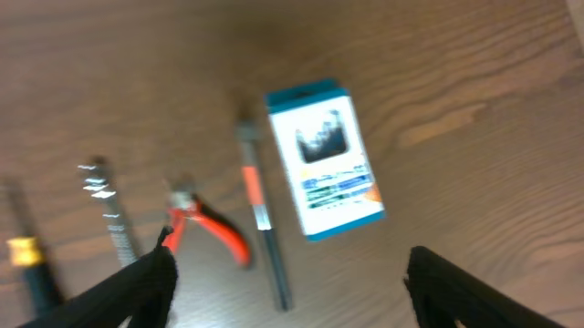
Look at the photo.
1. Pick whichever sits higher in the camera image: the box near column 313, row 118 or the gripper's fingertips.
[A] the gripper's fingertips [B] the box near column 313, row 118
B
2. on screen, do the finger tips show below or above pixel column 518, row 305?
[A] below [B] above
B
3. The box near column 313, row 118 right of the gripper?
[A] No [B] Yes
B
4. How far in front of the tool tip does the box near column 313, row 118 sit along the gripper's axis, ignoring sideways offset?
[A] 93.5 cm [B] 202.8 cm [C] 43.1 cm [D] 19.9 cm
D
